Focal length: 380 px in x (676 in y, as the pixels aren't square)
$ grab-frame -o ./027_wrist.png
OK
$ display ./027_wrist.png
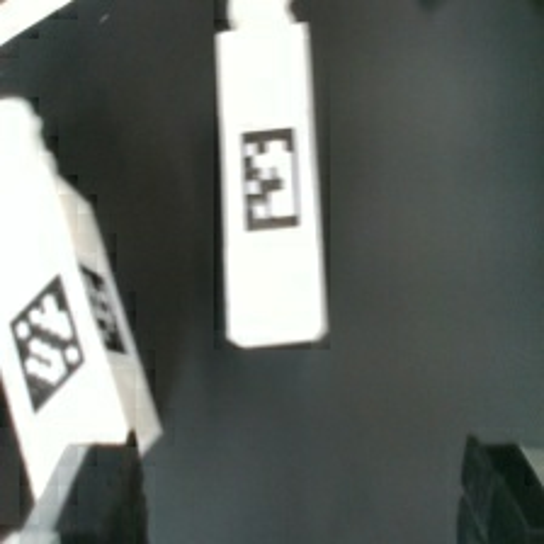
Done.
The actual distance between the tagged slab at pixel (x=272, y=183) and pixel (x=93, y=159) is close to eight centimetres.
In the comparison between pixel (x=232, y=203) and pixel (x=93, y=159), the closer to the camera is pixel (x=232, y=203).
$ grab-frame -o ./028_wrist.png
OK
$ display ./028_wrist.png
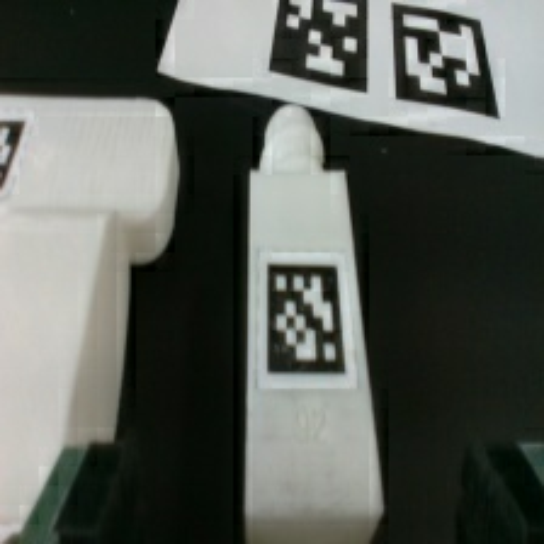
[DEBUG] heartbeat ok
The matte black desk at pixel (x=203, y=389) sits thirteen centimetres from the camera.
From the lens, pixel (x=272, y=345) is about ten centimetres away.
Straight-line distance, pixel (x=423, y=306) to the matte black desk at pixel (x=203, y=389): eight centimetres.
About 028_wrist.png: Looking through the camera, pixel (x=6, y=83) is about eighteen centimetres away.
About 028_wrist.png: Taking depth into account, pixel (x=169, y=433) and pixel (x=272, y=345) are four centimetres apart.
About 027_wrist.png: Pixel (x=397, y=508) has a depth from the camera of fifteen centimetres.
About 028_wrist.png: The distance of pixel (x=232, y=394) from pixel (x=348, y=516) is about five centimetres.
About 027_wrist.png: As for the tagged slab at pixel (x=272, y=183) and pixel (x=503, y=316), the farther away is pixel (x=503, y=316).
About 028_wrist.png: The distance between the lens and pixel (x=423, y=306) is fourteen centimetres.
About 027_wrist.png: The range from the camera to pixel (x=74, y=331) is thirteen centimetres.
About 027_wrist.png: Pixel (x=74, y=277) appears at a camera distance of thirteen centimetres.
